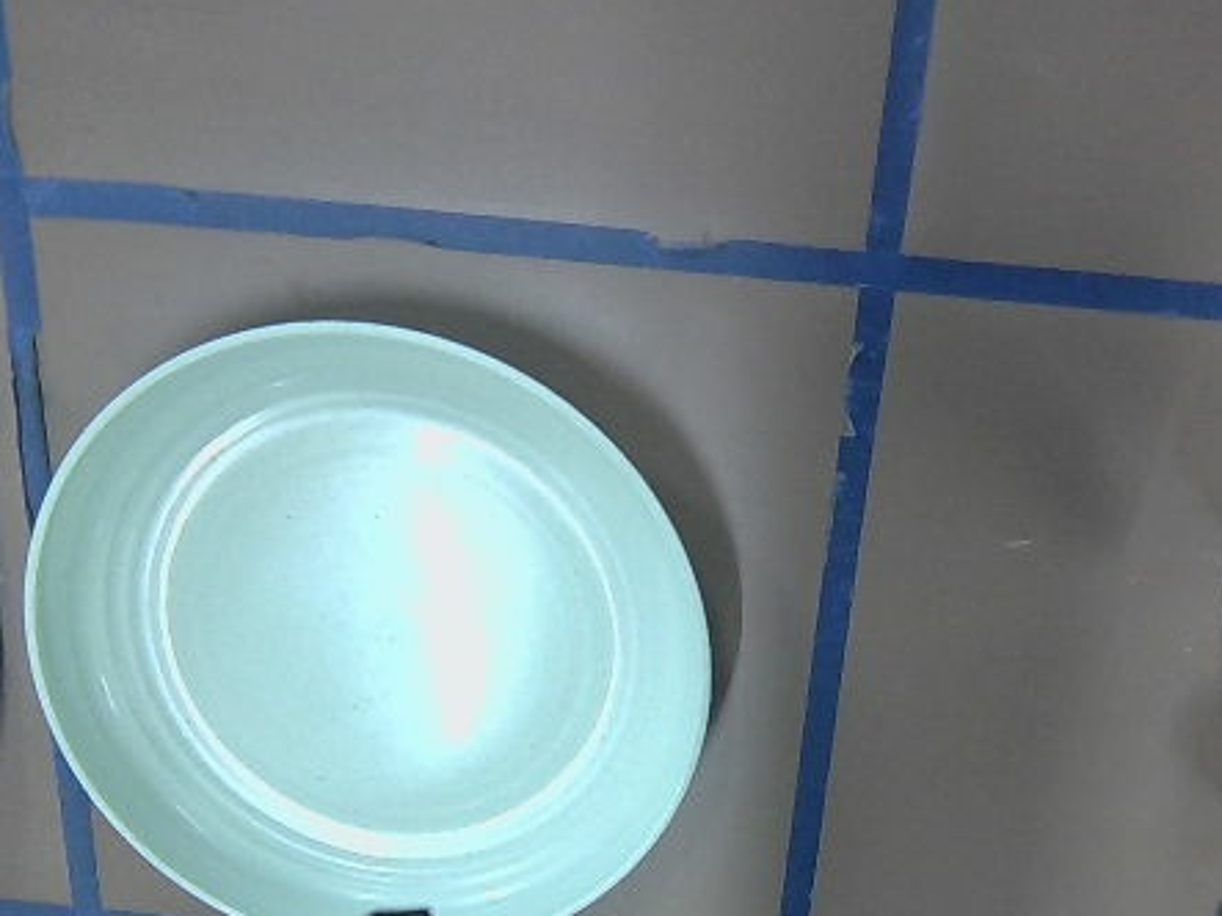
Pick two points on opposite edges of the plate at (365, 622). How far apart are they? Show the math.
Real span ≈ 19.5 cm
Edges: (26, 621), (707, 652)
Span in the image = √((707 - 26)² + (652 - 621)²) = 682 px
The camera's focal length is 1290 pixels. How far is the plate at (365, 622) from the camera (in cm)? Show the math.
Depth = focal length · real span / span in the image = 1290 · 19.5 / 682 = 36.9 cm
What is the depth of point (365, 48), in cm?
33.2
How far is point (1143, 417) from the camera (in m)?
0.360
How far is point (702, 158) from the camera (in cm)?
33.9
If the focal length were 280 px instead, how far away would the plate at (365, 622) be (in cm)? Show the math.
Depth = focal length · real span / span in the image = 280 · 19.5 / 682 = 8.0 cm
